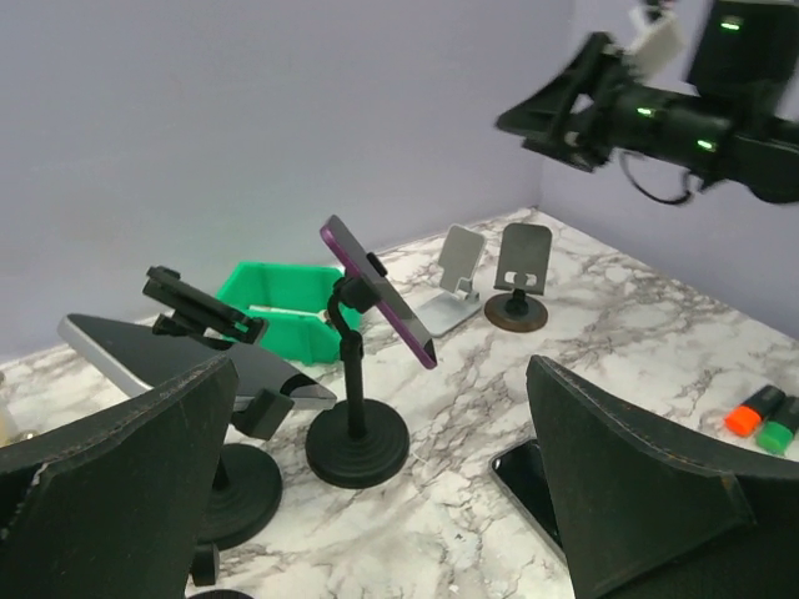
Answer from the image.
> how far from the black phone stand @ (358, 439) are the gripper tips right now
(in centimetres)
39.0 centimeters.
> How much more forward travel do the fingers need to be level with the purple phone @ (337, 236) (centimetres)?
20.0 centimeters.
> can u tell if the purple phone is left or right of gripper
Left.
